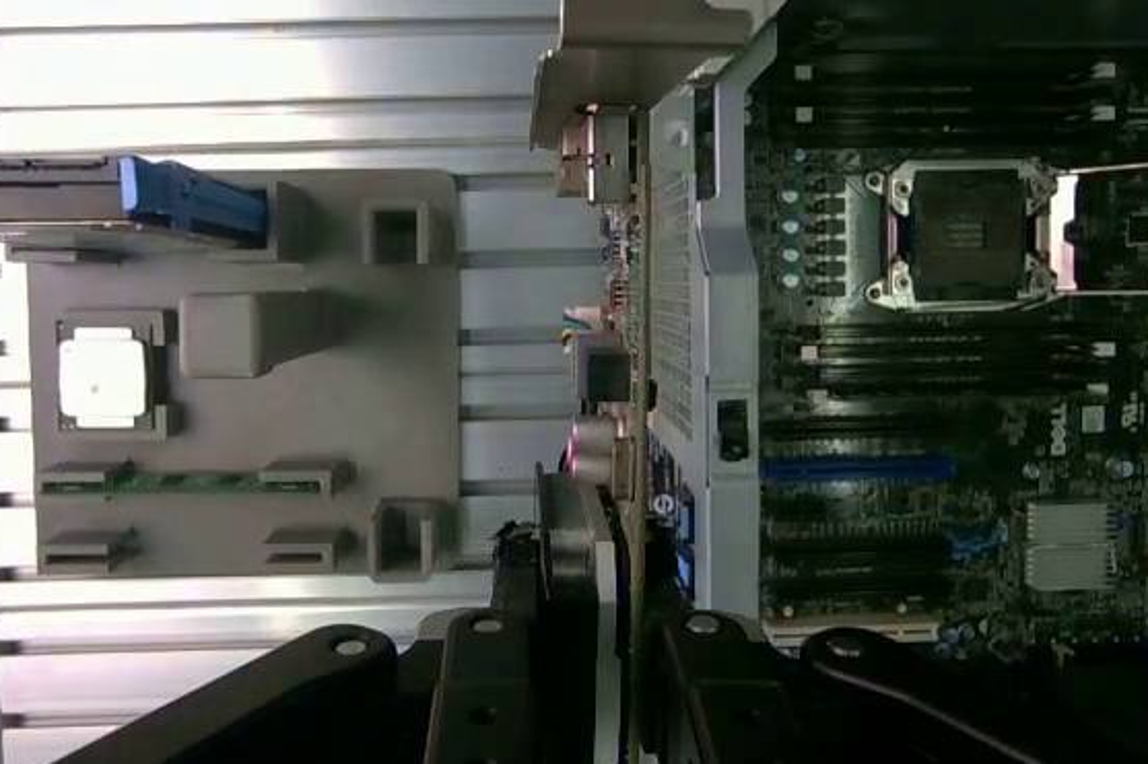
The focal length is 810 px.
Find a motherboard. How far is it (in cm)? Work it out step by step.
Position in the image: (973, 219)
Edges: (975, 54), (975, 653)
Span in the image = 653 − 54 = 599 px
Real span ≈ 30.4 cm
Distance from the camera = focal length × real span ÷ span in the image = 810 × 30.4 ÷ 599 = 41.1 cm
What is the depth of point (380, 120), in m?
0.416
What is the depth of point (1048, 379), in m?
0.406
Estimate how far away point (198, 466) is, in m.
0.415
